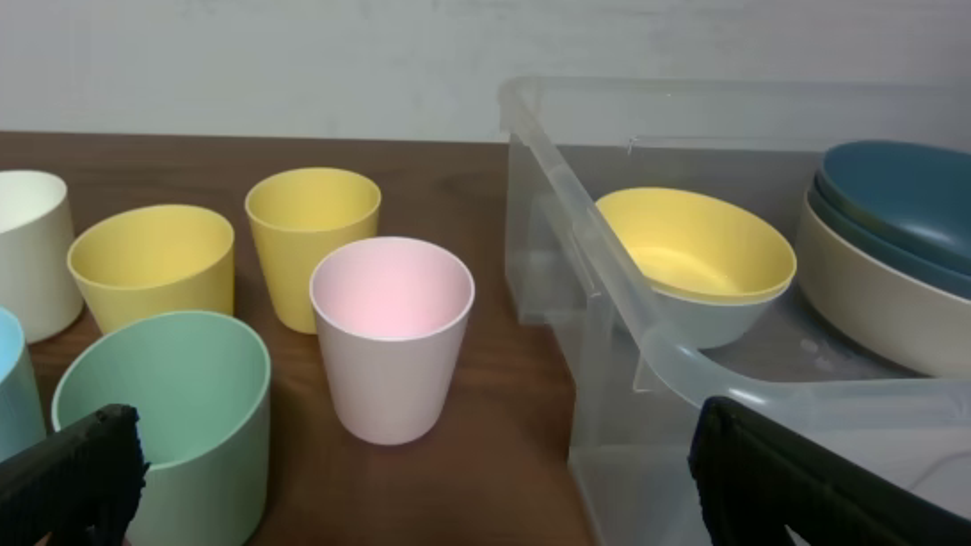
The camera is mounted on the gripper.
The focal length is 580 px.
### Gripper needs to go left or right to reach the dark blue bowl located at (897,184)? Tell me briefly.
From what I can see, right.

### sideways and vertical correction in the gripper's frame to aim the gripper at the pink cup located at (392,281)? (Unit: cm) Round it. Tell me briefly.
The gripper should go 1 cm left and 9 cm down.

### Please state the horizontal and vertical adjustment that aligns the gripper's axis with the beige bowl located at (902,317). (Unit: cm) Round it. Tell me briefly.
Go 27 cm right and 11 cm down.

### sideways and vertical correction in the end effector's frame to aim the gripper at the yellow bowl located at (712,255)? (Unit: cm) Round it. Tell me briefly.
Shift 20 cm right and 11 cm down.

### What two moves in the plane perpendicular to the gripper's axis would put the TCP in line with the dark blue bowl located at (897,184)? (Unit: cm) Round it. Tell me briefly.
Move 28 cm right and 5 cm down.

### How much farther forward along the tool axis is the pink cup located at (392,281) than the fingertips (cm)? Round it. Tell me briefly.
Around 19 cm forward.

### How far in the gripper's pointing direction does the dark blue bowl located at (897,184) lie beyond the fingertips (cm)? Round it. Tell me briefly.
The dark blue bowl located at (897,184) is 24 cm ahead.

